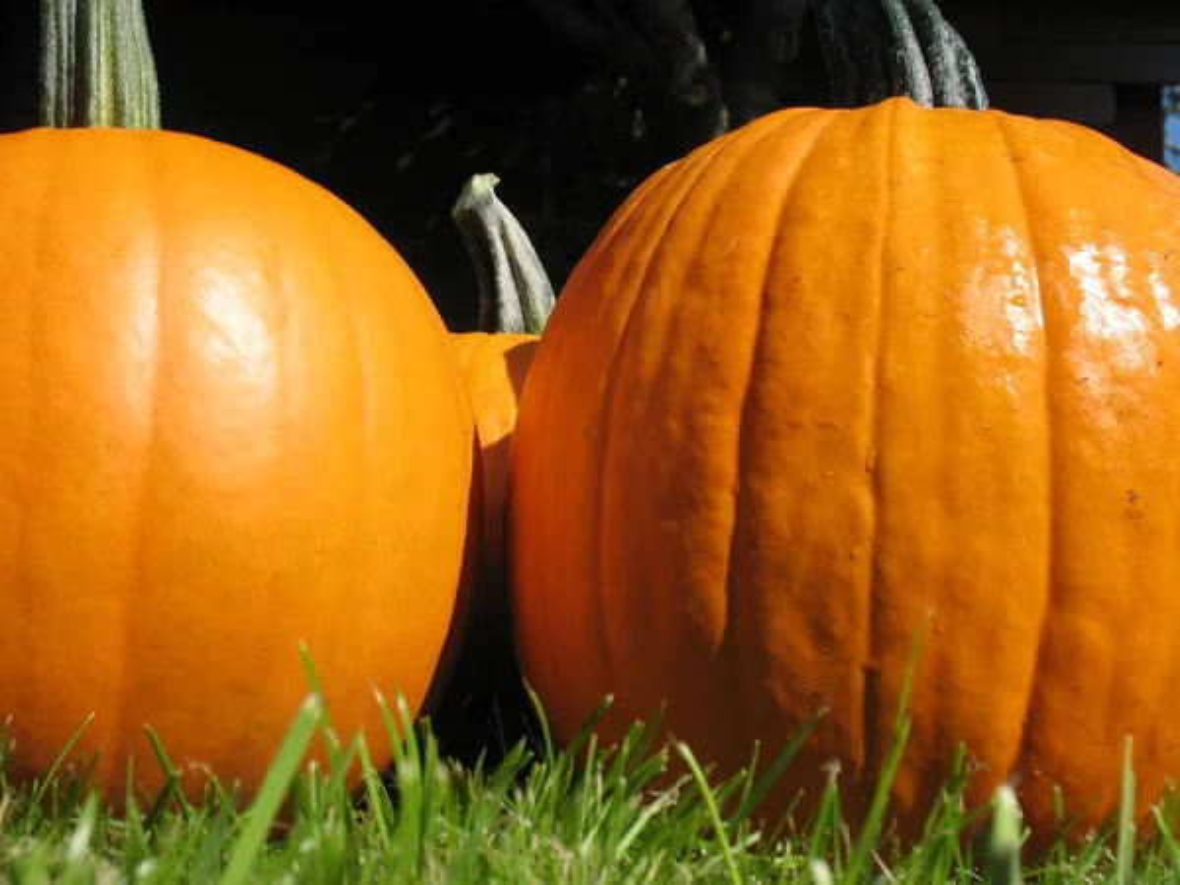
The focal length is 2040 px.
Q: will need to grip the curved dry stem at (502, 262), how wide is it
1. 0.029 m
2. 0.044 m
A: 1.
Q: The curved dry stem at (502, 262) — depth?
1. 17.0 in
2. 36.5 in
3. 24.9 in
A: 2.
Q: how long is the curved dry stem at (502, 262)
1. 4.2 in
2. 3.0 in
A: 2.
